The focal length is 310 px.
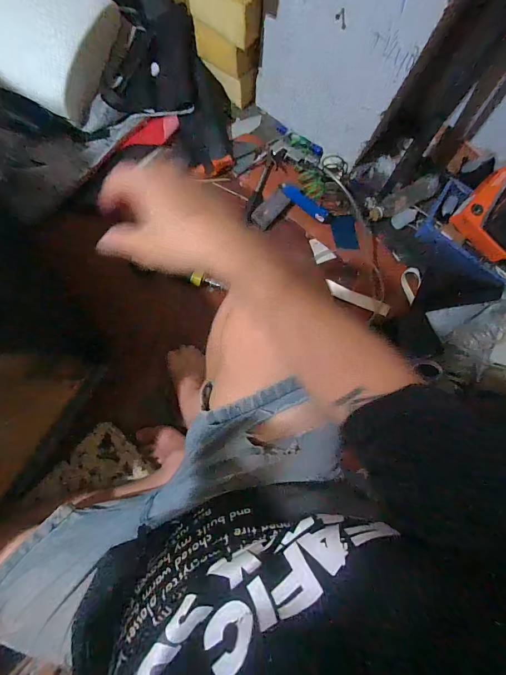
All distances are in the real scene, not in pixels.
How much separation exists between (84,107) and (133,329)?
0.531 meters

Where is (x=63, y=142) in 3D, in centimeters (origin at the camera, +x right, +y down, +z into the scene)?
(-44.6, -45.8, 73.5)

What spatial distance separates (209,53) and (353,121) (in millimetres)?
362

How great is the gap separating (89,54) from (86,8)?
0.081 meters

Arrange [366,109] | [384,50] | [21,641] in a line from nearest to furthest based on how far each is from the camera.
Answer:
[21,641] < [384,50] < [366,109]

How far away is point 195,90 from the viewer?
29.28 inches

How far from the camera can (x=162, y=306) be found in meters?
0.707

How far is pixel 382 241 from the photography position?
0.788 meters

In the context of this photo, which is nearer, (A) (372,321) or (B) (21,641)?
(B) (21,641)

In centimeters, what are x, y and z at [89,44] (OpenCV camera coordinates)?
(-35.5, -63.4, 67.8)

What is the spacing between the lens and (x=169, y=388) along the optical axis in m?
0.696

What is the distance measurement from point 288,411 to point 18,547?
0.438 m

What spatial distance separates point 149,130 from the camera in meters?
0.739

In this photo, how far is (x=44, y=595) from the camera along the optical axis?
420 mm

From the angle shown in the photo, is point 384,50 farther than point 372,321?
No

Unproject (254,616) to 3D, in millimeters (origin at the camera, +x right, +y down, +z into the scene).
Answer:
(1, 197, 221)

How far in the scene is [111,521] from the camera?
0.442 m

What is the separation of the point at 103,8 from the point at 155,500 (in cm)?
100.1

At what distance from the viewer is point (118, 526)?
1.423ft

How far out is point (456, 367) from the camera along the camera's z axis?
0.724 m

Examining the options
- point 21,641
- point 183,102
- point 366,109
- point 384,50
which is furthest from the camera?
point 183,102

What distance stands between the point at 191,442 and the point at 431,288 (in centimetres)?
64.0

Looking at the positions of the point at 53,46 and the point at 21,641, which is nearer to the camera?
the point at 21,641
